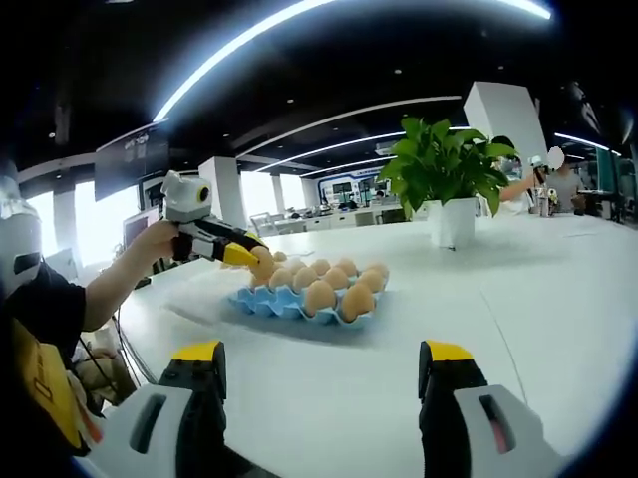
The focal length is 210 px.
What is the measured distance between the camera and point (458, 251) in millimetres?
438

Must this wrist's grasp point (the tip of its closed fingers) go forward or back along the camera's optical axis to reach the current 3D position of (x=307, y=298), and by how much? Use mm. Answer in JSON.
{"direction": "forward", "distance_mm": 116}

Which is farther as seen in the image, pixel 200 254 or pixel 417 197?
pixel 417 197

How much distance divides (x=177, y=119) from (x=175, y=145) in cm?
84.5

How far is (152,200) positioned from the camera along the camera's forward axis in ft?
5.536

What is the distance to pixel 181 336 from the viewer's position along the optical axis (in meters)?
0.250

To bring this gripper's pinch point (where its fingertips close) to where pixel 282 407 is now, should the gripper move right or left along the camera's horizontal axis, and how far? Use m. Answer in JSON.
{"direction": "left", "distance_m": 0.044}

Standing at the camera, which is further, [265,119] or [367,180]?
[367,180]

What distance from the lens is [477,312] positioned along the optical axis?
0.649 feet

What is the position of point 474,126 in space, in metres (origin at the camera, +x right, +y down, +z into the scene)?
(2.591, -2.020, 2.451)

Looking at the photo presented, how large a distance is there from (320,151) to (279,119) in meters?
1.964

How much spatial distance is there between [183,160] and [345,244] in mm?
4469

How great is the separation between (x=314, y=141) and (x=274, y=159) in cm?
119.3

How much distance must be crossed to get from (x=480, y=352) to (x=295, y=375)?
0.181 metres

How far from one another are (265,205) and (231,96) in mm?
3207

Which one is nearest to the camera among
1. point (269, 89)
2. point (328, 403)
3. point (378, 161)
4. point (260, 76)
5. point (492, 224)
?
point (328, 403)

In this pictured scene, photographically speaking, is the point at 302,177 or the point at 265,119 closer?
the point at 265,119

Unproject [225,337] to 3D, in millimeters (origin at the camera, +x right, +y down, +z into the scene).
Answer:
(-135, 129, 249)

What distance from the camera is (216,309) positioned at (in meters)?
0.347

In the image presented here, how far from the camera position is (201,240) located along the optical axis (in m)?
0.257

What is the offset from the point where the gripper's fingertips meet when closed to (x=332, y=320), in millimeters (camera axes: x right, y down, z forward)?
(1, 39, 123)

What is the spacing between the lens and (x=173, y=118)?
79.44 inches

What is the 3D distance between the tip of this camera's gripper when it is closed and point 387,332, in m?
0.117

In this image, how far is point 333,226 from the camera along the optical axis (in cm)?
302.9

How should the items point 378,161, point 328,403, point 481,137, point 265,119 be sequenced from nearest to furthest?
1. point 328,403
2. point 481,137
3. point 265,119
4. point 378,161

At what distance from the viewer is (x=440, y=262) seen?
0.395m

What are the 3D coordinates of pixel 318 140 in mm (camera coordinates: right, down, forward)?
(-95, -2460, 4522)
